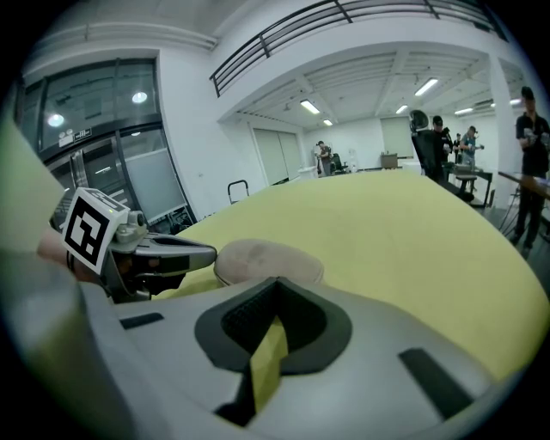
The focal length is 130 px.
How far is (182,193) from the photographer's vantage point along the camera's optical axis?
2434mm

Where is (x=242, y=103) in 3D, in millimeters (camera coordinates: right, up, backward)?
(-723, 2359, -2164)

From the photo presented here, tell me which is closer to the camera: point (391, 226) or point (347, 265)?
point (347, 265)

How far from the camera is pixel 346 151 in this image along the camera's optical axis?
5.36 meters

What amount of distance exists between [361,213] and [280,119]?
548.4 cm

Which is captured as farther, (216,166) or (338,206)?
(216,166)

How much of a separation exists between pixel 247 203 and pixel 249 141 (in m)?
3.54

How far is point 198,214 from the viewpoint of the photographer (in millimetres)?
2438

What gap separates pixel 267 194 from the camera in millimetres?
779

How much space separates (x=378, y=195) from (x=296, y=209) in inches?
10.62

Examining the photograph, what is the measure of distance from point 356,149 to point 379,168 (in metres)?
1.38

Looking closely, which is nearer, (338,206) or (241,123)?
(338,206)

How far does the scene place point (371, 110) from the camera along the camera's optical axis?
3616mm

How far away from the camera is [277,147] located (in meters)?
4.80

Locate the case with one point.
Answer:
(268, 261)

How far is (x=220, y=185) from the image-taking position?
2.83 metres

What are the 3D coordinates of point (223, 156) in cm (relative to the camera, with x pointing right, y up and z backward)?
(-130.1, 142.1, -281.9)

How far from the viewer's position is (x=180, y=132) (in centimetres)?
196.7
